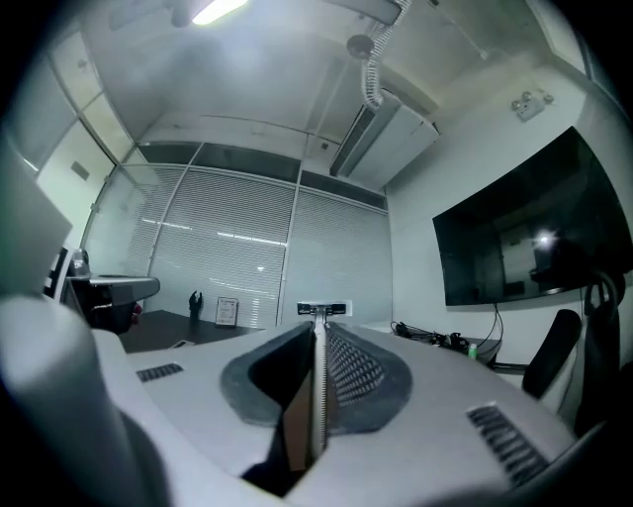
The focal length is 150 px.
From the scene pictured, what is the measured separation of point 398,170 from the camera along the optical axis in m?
1.61

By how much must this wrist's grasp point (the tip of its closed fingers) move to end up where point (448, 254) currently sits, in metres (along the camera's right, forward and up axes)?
(1.002, 0.820, 0.000)

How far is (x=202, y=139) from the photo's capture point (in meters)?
1.38

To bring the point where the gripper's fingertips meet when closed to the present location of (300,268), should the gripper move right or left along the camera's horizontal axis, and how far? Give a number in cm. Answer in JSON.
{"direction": "left", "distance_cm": 16.2}

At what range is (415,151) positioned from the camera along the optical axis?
4.209 ft

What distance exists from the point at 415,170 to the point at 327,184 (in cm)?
116.3

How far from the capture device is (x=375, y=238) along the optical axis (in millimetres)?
1774

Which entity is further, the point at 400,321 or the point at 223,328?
the point at 400,321

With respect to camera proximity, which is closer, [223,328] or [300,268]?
[223,328]

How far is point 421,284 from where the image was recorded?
129.6 centimetres

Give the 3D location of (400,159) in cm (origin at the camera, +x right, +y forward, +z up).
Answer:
(94.7, 145.3, 101.7)

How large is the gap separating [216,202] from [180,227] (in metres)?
0.42

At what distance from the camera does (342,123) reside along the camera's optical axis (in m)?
1.75

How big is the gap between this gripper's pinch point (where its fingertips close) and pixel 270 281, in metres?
1.28

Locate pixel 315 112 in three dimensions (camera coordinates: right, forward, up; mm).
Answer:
(-41, 1634, 1860)

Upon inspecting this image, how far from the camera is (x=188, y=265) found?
107.8cm

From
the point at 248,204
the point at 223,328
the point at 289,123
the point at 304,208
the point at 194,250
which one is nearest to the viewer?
the point at 223,328

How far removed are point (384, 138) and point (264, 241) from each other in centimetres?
159.6

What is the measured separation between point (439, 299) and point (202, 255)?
214.8cm

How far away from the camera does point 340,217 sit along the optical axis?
169.4 cm

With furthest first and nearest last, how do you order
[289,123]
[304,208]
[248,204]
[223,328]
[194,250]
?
[289,123], [304,208], [248,204], [194,250], [223,328]

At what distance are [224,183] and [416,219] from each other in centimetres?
215.0

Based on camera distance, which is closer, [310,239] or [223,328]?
[223,328]

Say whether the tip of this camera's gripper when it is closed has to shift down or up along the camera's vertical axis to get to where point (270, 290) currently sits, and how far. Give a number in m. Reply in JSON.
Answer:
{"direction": "down", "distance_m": 0.327}

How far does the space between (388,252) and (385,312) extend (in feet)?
2.41

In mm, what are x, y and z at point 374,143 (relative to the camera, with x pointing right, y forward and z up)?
(597, 1340, 1112)

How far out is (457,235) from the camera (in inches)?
33.99
